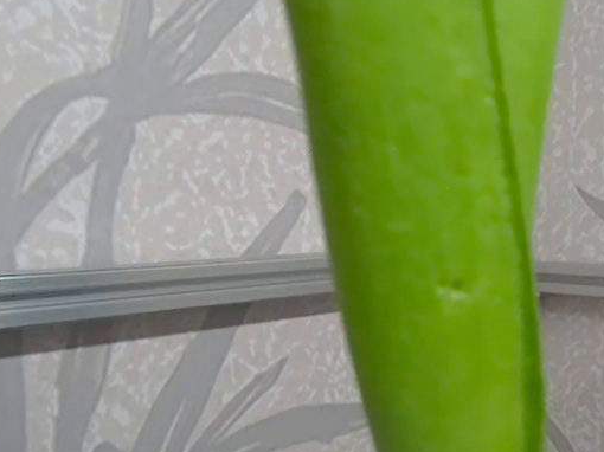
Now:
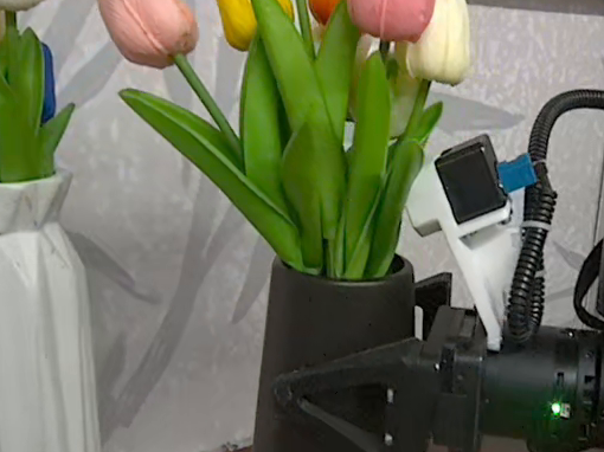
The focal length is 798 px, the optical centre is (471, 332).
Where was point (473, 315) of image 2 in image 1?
out of view
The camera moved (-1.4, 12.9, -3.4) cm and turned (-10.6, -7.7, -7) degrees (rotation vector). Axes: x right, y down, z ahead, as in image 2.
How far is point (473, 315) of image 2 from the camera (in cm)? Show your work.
In image 1: out of view, so can't triangulate
Depth ≈ 40.1 cm
